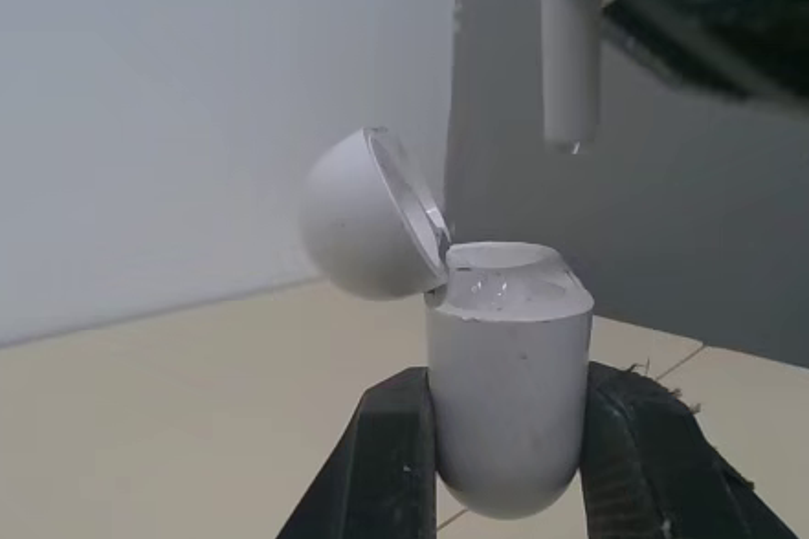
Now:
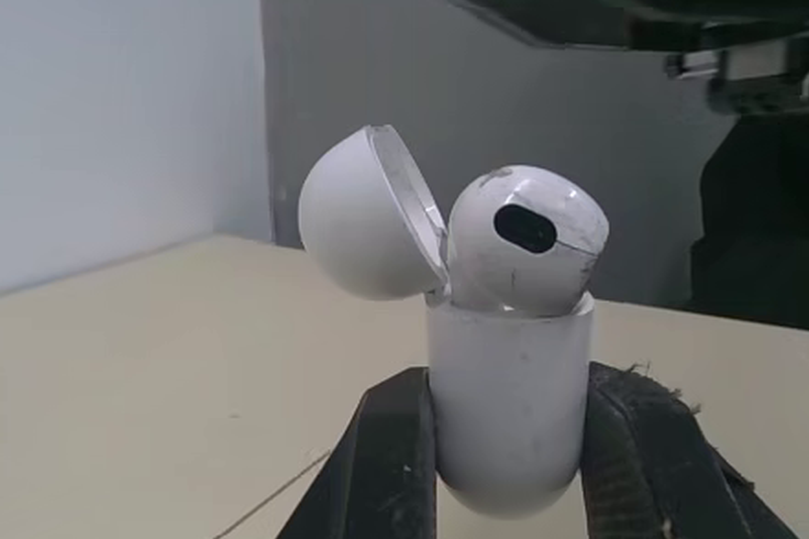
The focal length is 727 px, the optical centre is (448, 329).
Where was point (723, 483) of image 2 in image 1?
on the gripper
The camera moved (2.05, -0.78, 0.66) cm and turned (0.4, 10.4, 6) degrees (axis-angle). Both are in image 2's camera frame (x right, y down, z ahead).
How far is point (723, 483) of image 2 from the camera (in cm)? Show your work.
Same point in image 1: it moves with the camera, so can't triangulate
Depth by eye ≈ 6.8 cm
